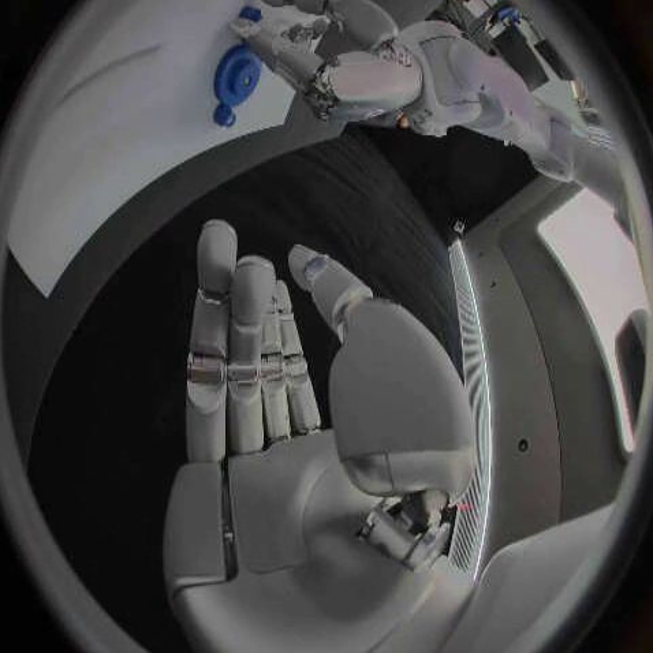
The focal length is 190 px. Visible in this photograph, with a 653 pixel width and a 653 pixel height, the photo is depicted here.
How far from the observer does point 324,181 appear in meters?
1.07

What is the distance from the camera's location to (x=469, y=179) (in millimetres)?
1821

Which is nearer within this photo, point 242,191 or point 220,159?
point 220,159

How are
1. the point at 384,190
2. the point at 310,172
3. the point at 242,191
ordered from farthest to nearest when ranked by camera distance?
the point at 384,190 > the point at 310,172 > the point at 242,191

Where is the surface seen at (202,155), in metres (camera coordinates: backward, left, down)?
(-0.163, 0.155, -0.175)

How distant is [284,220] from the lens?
82.7cm

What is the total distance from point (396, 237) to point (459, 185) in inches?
66.62

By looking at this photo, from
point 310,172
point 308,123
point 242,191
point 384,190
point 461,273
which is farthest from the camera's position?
point 461,273

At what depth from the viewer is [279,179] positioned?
0.86 m

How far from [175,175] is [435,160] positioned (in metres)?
2.87

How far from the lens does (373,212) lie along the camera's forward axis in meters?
1.31

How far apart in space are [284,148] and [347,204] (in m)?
0.90

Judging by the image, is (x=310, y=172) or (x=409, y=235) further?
(x=409, y=235)

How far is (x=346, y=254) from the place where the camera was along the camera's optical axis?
1.01 metres

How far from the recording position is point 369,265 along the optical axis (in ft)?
3.64

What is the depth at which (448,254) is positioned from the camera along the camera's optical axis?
239.6cm

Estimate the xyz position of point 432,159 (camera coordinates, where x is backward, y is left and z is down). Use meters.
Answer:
(-1.844, -1.425, -1.777)

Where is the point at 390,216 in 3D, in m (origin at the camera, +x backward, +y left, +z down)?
(-1.464, -0.562, -0.772)

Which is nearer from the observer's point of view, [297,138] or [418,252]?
[297,138]

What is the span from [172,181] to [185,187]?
2.8 cm

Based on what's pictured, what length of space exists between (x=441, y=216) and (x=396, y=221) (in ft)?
4.76

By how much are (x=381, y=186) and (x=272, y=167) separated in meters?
1.15

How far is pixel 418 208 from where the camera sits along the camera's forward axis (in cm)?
204.9
